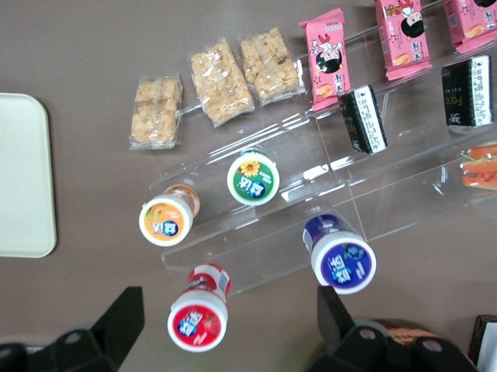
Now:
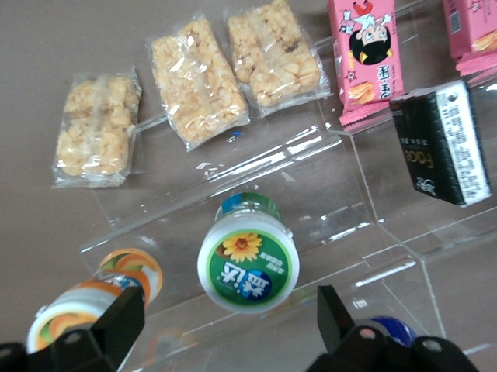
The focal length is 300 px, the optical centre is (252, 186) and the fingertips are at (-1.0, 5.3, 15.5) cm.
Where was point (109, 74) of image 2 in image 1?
[163, 77]
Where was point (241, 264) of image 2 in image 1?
[249, 177]
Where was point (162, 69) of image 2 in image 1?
[198, 74]
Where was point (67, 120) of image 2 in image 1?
[137, 107]
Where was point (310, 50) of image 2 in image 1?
[293, 63]
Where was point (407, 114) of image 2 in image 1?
[343, 103]
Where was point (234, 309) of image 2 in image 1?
[245, 202]
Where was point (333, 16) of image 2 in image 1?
[307, 43]
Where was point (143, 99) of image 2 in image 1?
[183, 93]
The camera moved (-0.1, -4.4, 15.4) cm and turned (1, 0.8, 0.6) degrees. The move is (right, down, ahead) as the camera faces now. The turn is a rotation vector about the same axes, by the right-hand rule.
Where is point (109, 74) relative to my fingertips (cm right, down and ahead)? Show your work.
Same point in image 1: (163, 77)
Lens distortion: small
Corrected for the turn = (163, 77) rotated by (-1, -0.8, -0.6) degrees = (158, 83)
Disparity in x = 158 − 109 = 49 px
Pixels from centre = 158 − 252 = -94 px
Depth = (focal length × move right − pixels from centre × move ahead) / disparity = (300 × (-0.1) − (-94) × 15.4) / 49 = (-30 − (-1447.6)) / 49 = 1417.6 / 49 = 28.9 cm
Right of the camera = (x − centre x) × depth / focal length = (109 − 252) × 28.9 / 300 = -13.8 cm
Down from the camera = (y − centre y) × depth / focal length = (74 − 186) × 28.9 / 300 = -10.8 cm
From the fingertips = (right, down, depth) − fingertips = (-13.8, -10.8, 28.9) − (-1.0, 5.3, 15.5) = (-12.8, -16.1, 13.4) cm
Between the fingers? no
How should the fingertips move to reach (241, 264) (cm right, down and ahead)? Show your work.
Same point in image 1: (249, 177)
Lens distortion: small
Corrected for the turn = (249, 177) rotated by (-1, -0.8, -0.6) degrees = (245, 182)
Disparity in y = 182 − 264 = -82 px
Pixels from centre = 182 − 186 = -4 px
Depth = (focal length × move down − pixels from centre × move ahead) / disparity = (300 × (-4.4) − (-4) × 15.4) / (-82) = (-1320 − (-61.6)) / (-82) = -1258.4 / (-82) = 15.3 cm
Right of the camera = (x − centre x) × depth / focal length = (241 − 252) × 15.3 / 300 = -0.6 cm
Down from the camera = (y − centre y) × depth / focal length = (264 − 186) × 15.3 / 300 = 4.0 cm
From the fingertips = (right, down, depth) − fingertips = (-0.6, 4.0, 15.3) − (-1.0, 5.3, 15.5) = (0.4, -1.3, -0.2) cm
Between the fingers? maybe
